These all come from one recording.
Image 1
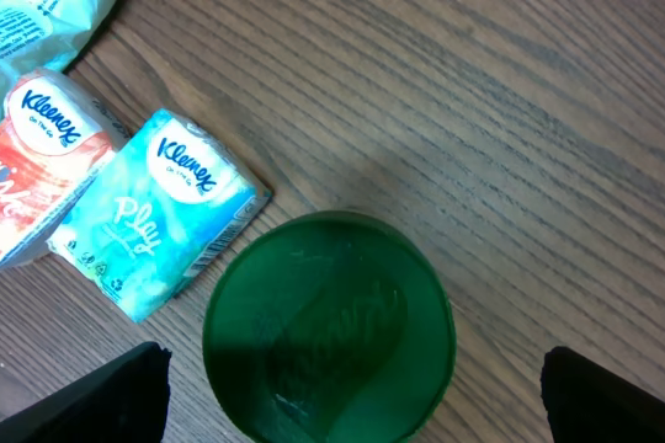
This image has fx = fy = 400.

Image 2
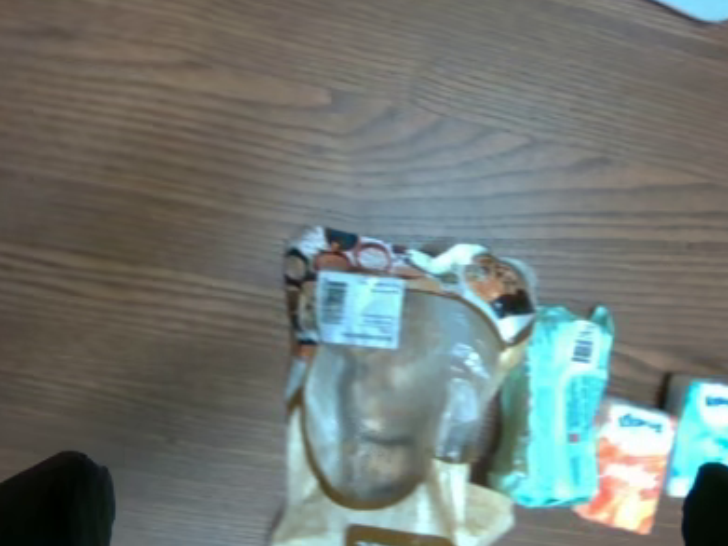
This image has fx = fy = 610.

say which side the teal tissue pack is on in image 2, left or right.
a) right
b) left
a
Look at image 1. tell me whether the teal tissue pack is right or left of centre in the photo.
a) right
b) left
b
